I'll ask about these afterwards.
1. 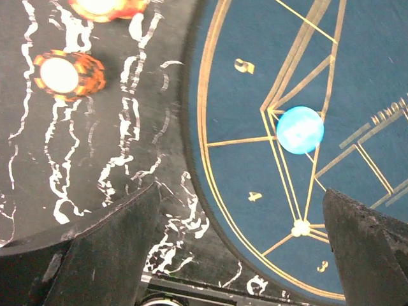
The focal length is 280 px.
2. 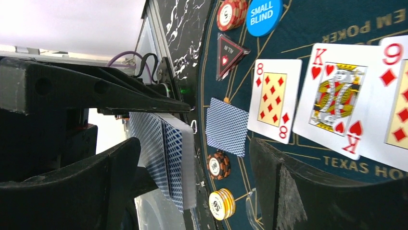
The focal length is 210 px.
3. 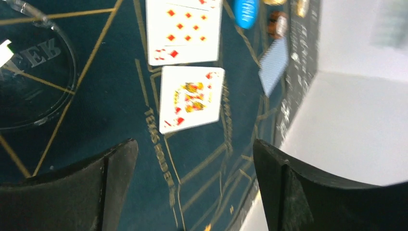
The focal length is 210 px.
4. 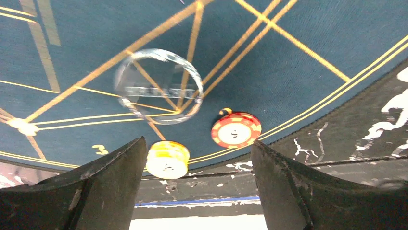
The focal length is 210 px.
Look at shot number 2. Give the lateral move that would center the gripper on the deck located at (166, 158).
left 1.9 cm
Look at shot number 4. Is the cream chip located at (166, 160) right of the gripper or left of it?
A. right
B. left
B. left
